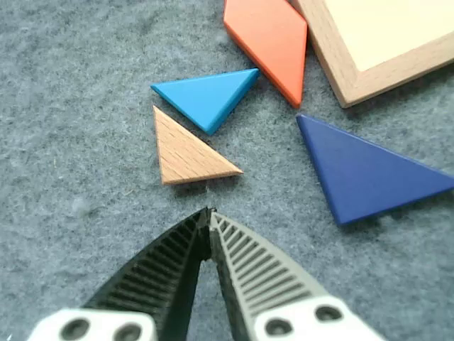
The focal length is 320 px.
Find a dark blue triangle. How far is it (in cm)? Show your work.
Pixel: (369, 174)
Edge pixels: (345, 224), (377, 146)
Apparent span = sqrt((377 - 345)**2 + (224 - 146)**2) = 84 px
Actual span ~ 3.2 cm
Distance = focal length * actual span / apparent span = 320 * 3.2 / 84 = 12.2 cm
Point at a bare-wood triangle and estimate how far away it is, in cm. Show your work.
Pixel: (186, 152)
Edge pixels: (165, 183), (199, 138)
Apparent span = sqrt((199 - 165)**2 + (183 - 138)**2) = 56 px
Actual span ~ 2.4 cm
Distance = focal length * actual span / apparent span = 320 * 2.4 / 56 = 13.7 cm
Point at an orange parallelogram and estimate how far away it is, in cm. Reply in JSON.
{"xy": [269, 39], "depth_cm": 13.2}
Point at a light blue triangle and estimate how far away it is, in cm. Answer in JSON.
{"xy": [206, 96], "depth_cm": 13.4}
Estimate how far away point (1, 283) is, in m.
0.153
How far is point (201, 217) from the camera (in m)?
0.123
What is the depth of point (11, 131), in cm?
15.9
